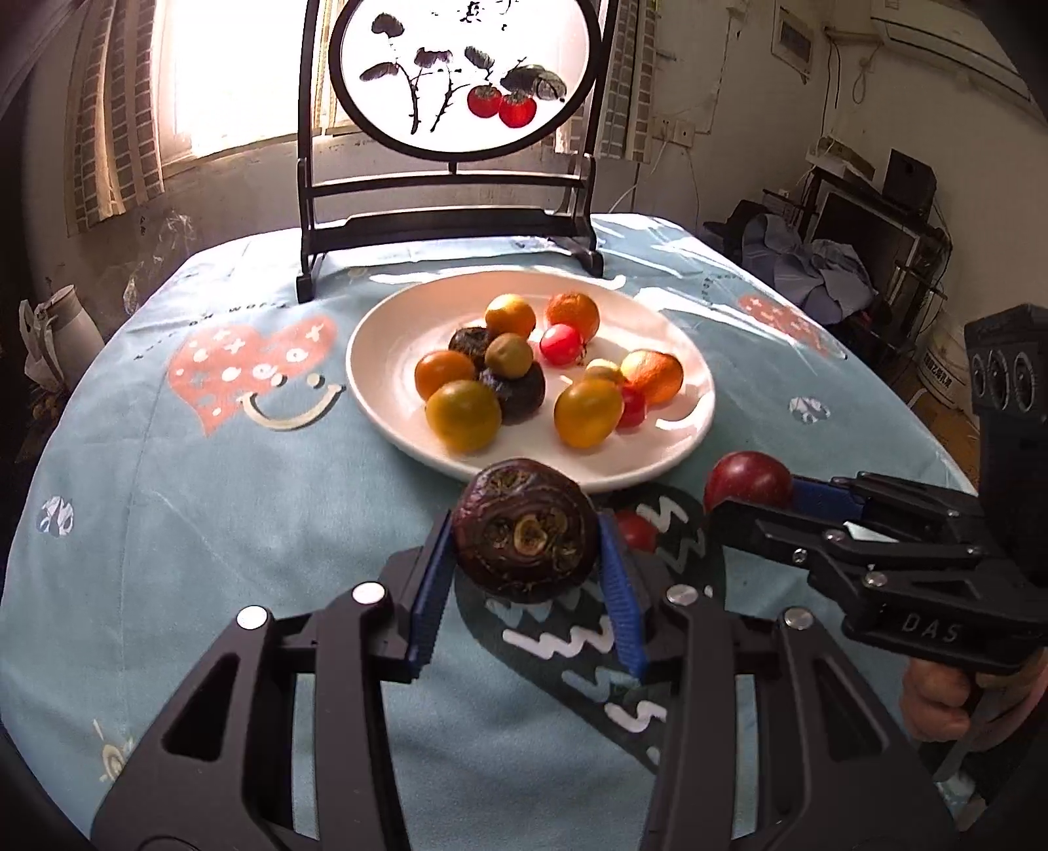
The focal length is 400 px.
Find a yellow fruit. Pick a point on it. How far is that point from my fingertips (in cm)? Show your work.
Where the fingertips would meet: at (523, 520), depth ~ 13.1 cm
Yellow fruit: at (587, 412), depth ~ 21.6 cm
Forward = object depth - fingertip depth = 21.6 - 13.1 = 8.5 cm
Right of the fingertips ~ 3.5 cm
Down from the fingertips ~ -3.7 cm
Straight-line distance = sqrt(forward**2 + right**2 + down**2) = sqrt(8.5**2 + 3.5**2 + (-3.7)**2) = 9.9 cm
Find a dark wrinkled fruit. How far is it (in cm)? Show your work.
Pixel: (525, 530)
Edge pixels: (462, 495), (590, 572)
Size in the image = sqrt((590 - 462)**2 + (572 - 495)**2) = 149 px
Real size ~ 4.2 cm
Distance from the camera = focal length * real size / size in the image = 400 * 4.2 / 149 = 11.3 cm
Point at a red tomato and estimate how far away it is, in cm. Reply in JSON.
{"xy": [751, 476], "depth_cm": 13.1}
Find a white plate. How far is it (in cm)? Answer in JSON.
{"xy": [416, 320], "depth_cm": 31.2}
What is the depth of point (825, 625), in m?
0.159
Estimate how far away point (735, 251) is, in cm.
103.4
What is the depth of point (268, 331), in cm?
29.7
